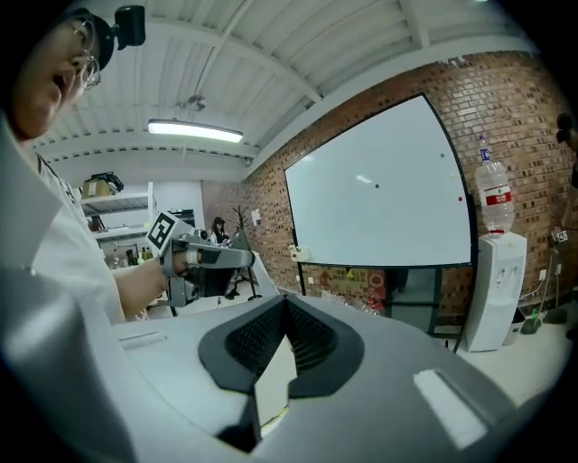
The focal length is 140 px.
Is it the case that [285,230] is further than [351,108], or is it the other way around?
[285,230]

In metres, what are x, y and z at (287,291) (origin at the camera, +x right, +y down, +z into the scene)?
(-0.028, 1.073, 2.238)

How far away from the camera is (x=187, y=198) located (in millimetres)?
5891

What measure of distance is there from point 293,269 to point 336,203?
1.459 metres

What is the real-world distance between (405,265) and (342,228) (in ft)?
1.404

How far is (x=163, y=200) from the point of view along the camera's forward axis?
201.62 inches

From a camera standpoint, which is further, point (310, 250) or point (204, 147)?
point (204, 147)

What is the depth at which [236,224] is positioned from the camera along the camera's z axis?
353.2 centimetres

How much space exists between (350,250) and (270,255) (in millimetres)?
1847

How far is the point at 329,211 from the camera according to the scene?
91.0 cm

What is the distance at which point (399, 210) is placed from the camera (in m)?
0.579

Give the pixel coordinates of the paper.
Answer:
[276, 381]

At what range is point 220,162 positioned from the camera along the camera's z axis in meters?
2.478

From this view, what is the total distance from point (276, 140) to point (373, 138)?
184.8 cm

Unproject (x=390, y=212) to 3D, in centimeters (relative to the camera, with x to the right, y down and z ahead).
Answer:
(53.0, -9.1, 61.5)

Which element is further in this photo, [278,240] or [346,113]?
[278,240]

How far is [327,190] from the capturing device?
0.898 meters

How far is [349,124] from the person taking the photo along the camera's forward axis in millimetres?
1172
